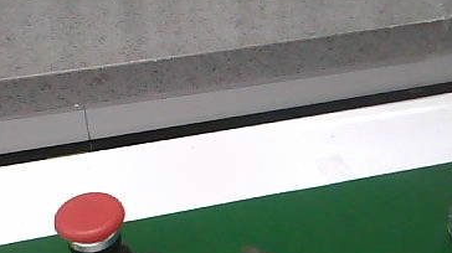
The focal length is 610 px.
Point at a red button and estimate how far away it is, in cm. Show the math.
Location: (90, 218)
Edges: (55, 218), (123, 218)
Size in pixels = 123 - 55 = 68 px
Real size: about 3.5 cm
Distance = focal length * real size / size in pixels = 610 * 3.5 / 68 = 31.4 cm
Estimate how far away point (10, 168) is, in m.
0.617
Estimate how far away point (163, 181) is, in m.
0.586
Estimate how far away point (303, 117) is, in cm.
66.0
